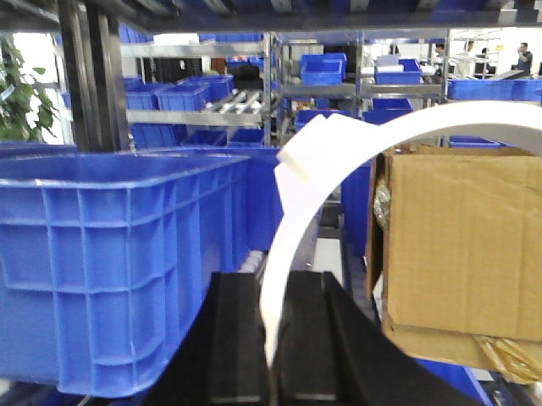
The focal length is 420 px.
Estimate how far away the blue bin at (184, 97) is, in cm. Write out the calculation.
Real span: about 31.3 cm
Edges: (157, 97), (205, 97)
Span in the image = 205 - 157 = 48 px
Depth = focal length * real span / span in the image = 420 * 31.3 / 48 = 273.9 cm
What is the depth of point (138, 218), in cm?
32.1
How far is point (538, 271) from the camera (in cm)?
36.3
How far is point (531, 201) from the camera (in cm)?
36.0
